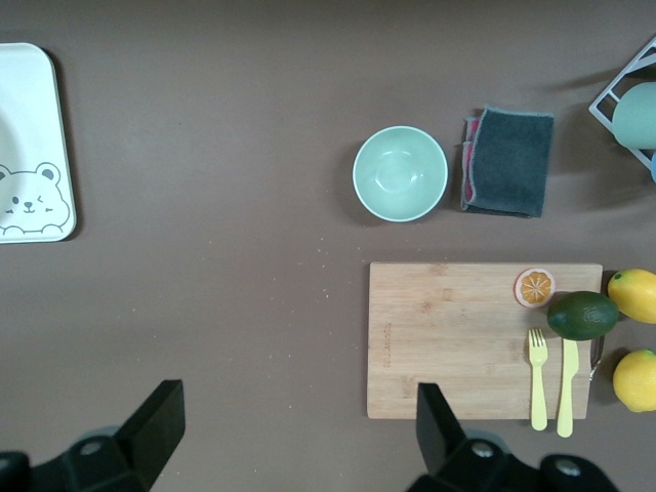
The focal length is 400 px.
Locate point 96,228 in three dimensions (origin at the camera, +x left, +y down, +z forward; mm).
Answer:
(341, -29, 574)

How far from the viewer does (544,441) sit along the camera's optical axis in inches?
23.96

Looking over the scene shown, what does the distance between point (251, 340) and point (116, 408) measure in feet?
0.801

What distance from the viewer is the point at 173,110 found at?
1.802 feet

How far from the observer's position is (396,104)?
54.3 centimetres

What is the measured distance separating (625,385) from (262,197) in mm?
580

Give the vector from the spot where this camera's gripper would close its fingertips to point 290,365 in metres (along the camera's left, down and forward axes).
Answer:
(0.050, 0.118, 0.436)

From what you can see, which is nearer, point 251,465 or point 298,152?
point 298,152

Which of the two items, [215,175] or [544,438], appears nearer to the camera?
[215,175]

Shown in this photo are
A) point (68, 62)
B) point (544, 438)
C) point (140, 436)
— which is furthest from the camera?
point (544, 438)

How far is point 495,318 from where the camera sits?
1.869 ft

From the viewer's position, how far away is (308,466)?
2.046 feet

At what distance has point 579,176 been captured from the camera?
55.3cm

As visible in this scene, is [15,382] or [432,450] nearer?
[432,450]

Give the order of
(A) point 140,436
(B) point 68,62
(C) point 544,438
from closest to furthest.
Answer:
(A) point 140,436 → (B) point 68,62 → (C) point 544,438

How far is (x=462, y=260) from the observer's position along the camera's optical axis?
57.3 centimetres

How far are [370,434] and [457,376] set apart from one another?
16.3cm

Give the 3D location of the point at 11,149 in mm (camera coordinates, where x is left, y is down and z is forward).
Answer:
(452, -140, 557)

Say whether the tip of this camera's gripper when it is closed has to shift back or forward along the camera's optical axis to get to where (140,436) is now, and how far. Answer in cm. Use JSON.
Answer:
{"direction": "back", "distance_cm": 4.8}

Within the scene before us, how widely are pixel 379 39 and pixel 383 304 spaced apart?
365 millimetres

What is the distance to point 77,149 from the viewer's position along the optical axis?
55.9 cm

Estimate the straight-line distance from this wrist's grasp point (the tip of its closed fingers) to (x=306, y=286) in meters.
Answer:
0.419

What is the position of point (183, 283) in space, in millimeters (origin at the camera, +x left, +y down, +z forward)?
(216, 53, 585)

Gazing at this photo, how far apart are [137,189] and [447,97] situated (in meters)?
0.453

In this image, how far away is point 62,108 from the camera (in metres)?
0.551

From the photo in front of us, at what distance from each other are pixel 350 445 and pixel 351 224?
1.131 feet

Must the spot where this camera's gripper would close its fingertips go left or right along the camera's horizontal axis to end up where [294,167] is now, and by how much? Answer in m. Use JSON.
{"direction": "left", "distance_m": 0.040}
